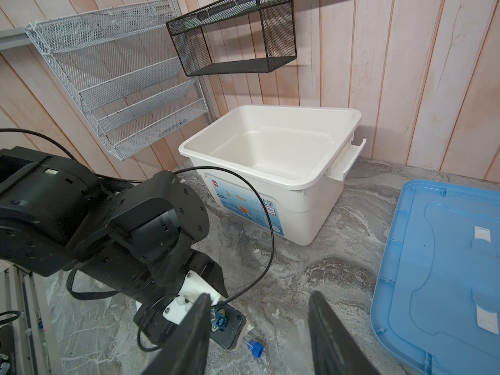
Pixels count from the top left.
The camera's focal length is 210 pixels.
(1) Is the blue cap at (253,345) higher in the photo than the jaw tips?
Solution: No.
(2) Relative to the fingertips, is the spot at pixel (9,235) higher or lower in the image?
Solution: Higher.
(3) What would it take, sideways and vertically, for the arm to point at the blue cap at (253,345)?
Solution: Left 0.5 cm / down 23.6 cm.
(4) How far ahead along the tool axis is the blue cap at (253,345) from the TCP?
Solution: 10.5 cm.
